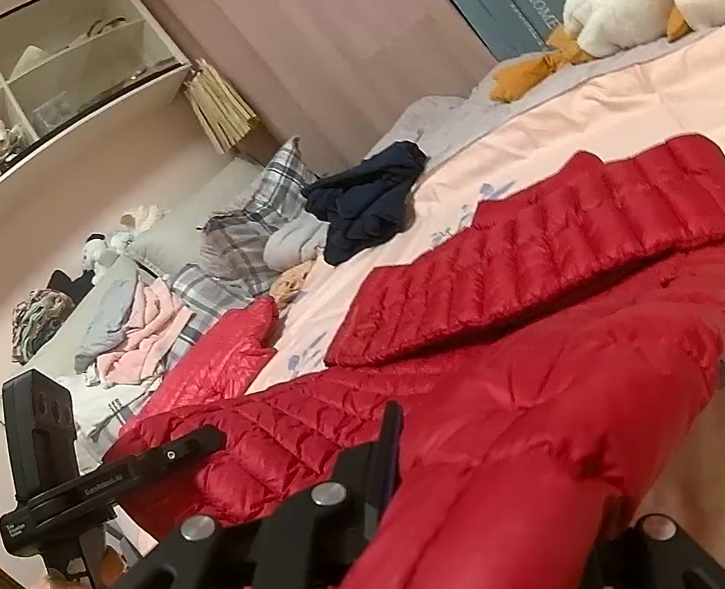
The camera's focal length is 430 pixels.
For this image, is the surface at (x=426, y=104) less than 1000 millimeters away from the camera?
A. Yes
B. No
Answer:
B
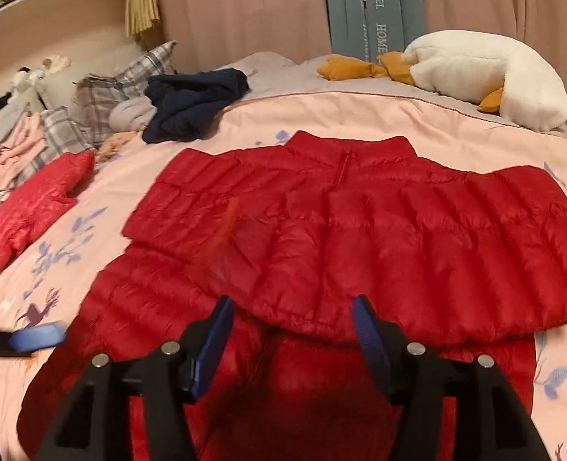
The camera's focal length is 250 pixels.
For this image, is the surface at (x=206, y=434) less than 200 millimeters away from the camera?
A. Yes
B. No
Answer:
A
